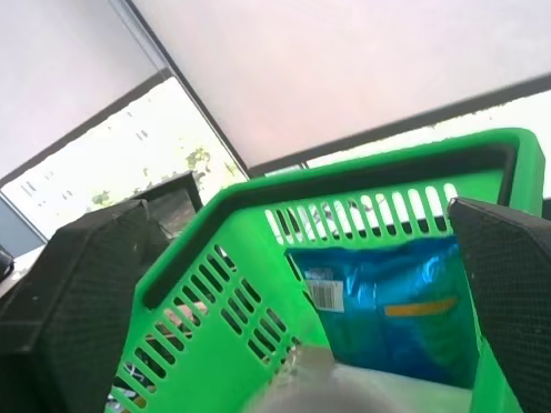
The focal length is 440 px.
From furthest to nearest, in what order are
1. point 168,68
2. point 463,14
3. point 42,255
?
1. point 168,68
2. point 463,14
3. point 42,255

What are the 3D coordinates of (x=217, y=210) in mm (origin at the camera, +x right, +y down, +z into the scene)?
(-51, 3, 385)

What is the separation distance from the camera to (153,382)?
0.321 metres

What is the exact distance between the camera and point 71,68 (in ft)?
3.425

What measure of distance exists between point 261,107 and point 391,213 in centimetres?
63.7

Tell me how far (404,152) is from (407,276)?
85 mm

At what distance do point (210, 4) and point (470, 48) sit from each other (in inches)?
18.04

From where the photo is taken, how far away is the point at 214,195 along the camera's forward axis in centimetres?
39.7

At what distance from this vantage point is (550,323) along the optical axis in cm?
6.9

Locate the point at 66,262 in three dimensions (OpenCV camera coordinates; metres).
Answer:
(-0.033, 0.009, 0.069)

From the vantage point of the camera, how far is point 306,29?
76.0 cm

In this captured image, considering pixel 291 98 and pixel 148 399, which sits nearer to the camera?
pixel 148 399

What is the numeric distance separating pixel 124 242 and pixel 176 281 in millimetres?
271

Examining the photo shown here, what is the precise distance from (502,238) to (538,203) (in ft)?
0.580

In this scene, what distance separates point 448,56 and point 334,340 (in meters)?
0.551

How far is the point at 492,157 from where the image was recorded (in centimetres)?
27.3

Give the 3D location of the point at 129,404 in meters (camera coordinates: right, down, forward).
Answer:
(-0.103, 0.140, 0.308)

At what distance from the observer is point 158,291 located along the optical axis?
0.335m

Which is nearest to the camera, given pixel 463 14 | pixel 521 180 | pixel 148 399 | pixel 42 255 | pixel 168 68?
pixel 42 255

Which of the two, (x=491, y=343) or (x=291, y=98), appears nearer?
(x=491, y=343)

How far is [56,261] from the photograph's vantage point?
0.229ft

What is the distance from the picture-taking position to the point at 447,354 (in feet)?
0.952
